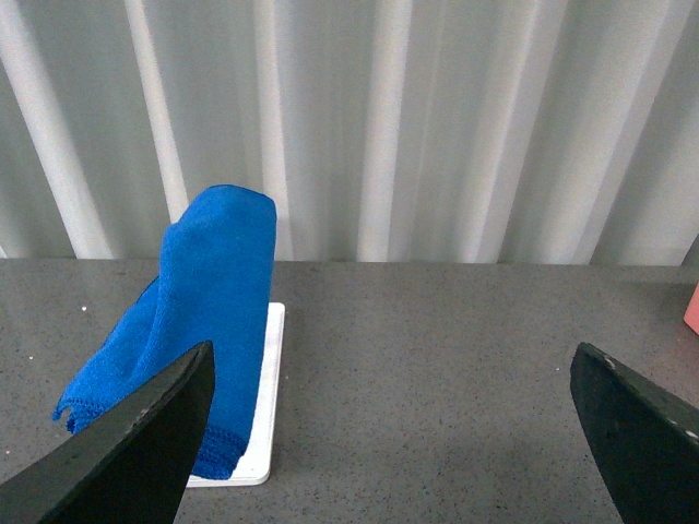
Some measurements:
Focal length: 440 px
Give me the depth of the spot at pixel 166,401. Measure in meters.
That's 0.078 m.
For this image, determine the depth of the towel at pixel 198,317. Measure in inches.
12.2 in, roughly.
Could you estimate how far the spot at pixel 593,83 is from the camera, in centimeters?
57.3 cm.
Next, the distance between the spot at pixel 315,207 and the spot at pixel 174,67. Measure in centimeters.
25.6 cm or so.
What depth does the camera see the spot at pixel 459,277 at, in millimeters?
Estimated at 670 mm.
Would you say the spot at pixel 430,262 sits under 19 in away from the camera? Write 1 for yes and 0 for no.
0
